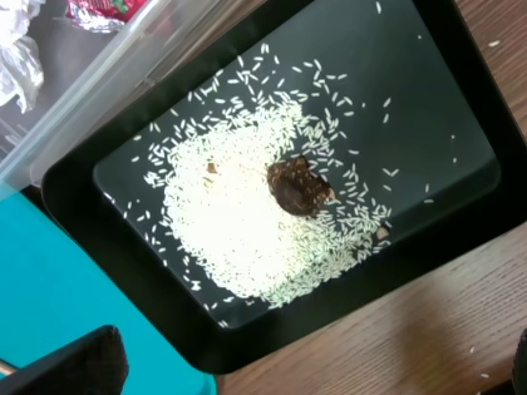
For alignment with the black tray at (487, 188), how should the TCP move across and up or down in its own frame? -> 11.5 centimeters to the right; 3.7 centimeters down.
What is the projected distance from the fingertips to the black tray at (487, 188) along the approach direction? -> Approx. 18.5 centimeters.
